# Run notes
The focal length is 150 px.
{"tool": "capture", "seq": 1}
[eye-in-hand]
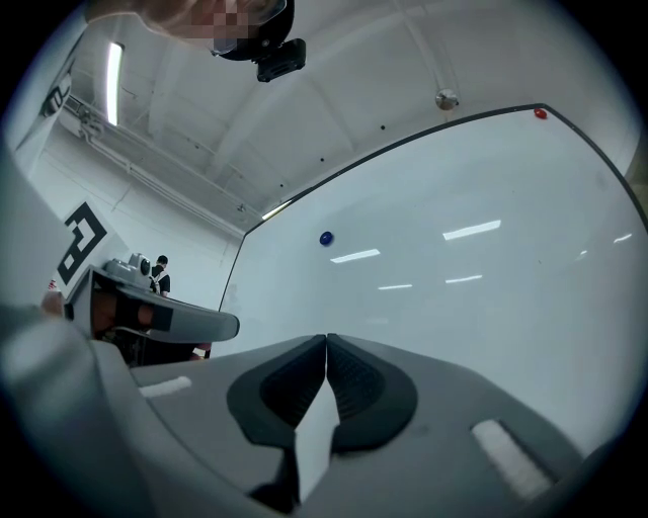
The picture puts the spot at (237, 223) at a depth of 2.93 metres.
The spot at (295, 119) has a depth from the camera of 1.65 metres.
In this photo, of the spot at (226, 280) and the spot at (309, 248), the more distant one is the spot at (226, 280).
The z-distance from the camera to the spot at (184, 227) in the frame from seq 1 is 2.28 metres.
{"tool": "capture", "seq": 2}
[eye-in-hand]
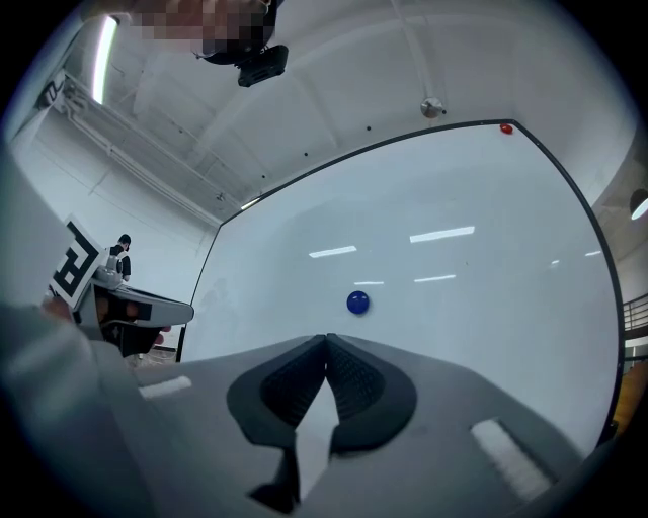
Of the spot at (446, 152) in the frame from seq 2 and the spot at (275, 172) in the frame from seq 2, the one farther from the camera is the spot at (275, 172) in the frame from seq 2.
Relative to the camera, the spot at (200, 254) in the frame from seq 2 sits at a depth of 2.54 metres.
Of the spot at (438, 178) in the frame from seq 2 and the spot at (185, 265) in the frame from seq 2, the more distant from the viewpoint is the spot at (185, 265) in the frame from seq 2.
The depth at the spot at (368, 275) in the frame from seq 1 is 0.21 metres.
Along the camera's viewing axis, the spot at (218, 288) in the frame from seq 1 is 2.61 metres out.
